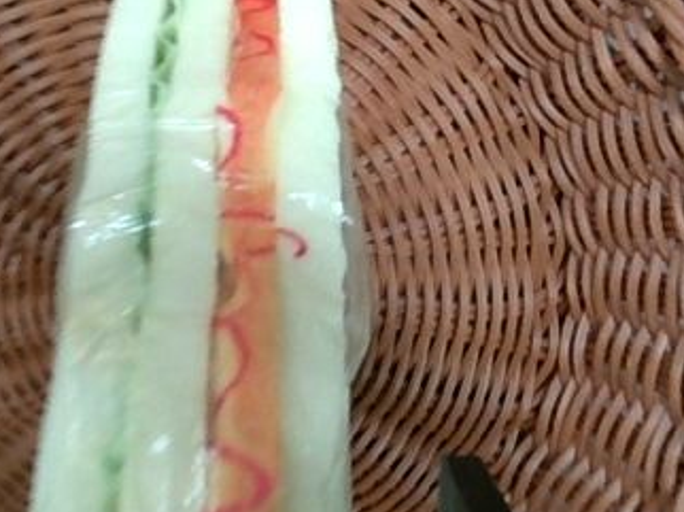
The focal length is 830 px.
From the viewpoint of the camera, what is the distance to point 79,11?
0.682 ft

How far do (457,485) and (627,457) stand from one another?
0.329 ft

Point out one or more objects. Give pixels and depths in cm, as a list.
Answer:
- wrapped triangular white-bread sandwich [200,300]: 13.6 cm

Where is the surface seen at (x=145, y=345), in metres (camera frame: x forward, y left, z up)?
(0.131, 0.032, -0.014)

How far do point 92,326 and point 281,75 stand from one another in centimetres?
6.2

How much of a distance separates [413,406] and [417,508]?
33 millimetres

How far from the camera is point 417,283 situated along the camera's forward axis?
0.231 metres

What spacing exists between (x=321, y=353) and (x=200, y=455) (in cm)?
2.7

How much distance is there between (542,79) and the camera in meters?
0.218

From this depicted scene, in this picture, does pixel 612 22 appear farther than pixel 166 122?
Yes

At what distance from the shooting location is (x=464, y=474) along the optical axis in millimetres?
141

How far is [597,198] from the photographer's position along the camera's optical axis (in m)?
0.221

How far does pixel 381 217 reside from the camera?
0.740ft

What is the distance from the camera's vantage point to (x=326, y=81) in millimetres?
163

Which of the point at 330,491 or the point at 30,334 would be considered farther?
the point at 30,334

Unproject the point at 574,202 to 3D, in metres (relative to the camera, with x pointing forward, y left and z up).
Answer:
(0.228, -0.062, 0.015)

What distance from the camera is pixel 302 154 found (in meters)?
0.154

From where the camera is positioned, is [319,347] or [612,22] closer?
[319,347]
